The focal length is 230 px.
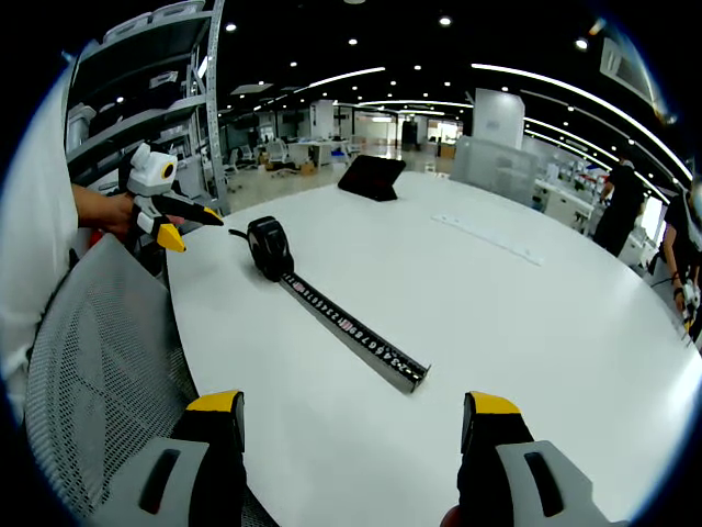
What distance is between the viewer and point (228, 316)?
271mm

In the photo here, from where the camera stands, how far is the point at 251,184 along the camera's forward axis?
3537 mm

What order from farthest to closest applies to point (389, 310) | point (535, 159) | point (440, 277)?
point (535, 159) > point (440, 277) > point (389, 310)

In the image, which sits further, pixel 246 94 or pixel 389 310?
pixel 246 94

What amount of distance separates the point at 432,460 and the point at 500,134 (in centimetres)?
536.0

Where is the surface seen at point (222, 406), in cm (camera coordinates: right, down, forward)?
(-5.1, 5.0, 7.0)

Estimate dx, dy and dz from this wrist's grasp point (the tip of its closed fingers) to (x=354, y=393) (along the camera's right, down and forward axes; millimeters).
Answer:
(-4, 44, 69)

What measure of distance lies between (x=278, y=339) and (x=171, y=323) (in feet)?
0.702

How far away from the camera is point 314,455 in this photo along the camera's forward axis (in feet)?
0.477

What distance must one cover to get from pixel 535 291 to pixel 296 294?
0.384m

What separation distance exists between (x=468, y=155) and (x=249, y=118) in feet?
18.758

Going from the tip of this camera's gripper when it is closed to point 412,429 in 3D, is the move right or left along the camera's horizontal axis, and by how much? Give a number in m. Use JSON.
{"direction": "right", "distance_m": 0.046}

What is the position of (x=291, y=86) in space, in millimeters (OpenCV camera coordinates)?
(-1501, -4562, 3970)

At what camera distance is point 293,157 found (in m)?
4.234

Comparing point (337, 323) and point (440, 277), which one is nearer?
point (337, 323)

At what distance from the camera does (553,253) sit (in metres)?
0.417

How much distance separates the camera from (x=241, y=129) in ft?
14.407

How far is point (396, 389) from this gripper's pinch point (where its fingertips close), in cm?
9.0

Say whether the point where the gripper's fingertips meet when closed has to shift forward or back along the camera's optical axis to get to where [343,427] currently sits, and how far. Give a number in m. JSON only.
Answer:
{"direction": "forward", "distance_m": 0.042}

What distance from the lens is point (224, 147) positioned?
4351 mm

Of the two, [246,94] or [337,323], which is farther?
[246,94]

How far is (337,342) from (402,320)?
0.081 m

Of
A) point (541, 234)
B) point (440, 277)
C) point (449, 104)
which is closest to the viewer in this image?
point (440, 277)

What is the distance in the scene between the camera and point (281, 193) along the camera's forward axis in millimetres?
2954

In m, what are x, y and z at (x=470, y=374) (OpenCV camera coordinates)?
(0.119, 0.100, 0.204)

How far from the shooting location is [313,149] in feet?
13.892

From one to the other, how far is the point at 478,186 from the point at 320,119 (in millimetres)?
5343
